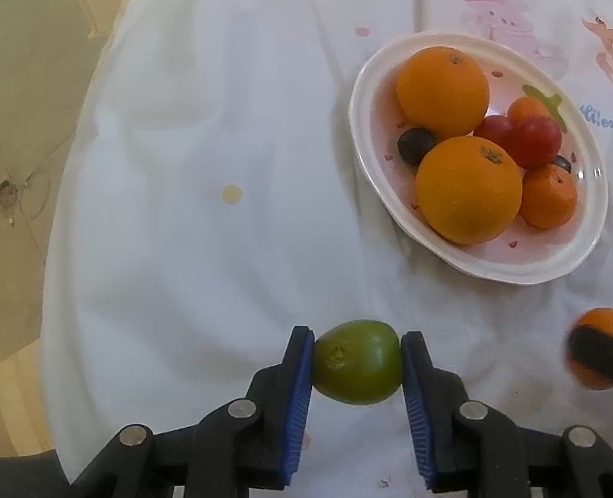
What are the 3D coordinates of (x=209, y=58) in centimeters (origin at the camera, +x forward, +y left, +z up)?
(20.2, 6.4, 11.8)

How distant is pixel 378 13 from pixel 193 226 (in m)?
0.223

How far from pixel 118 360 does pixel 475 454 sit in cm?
16.1

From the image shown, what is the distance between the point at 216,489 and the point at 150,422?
0.390 feet

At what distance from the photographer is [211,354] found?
0.549 ft

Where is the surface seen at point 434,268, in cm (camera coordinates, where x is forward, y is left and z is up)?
(19.7, -7.2, -1.1)

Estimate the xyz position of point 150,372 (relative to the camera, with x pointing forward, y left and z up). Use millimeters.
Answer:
(160, 77, -59)

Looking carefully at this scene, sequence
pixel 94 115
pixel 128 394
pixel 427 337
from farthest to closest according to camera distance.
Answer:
pixel 94 115, pixel 427 337, pixel 128 394

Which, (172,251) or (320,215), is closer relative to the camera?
(172,251)

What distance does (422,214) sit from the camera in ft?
0.665

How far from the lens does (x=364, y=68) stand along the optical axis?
215mm

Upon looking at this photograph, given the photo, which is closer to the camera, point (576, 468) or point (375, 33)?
point (576, 468)

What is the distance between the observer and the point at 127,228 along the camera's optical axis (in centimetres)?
17.7

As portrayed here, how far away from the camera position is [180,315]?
0.552 feet

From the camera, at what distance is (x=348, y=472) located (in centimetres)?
15.3

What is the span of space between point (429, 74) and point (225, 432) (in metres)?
0.207

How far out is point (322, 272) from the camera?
0.190m

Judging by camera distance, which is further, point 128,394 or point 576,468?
point 128,394

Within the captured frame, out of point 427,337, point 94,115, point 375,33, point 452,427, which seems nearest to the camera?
point 452,427

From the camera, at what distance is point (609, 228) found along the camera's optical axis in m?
0.203

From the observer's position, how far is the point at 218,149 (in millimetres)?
189

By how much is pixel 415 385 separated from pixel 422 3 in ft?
1.024

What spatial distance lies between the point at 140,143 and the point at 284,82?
9.8cm
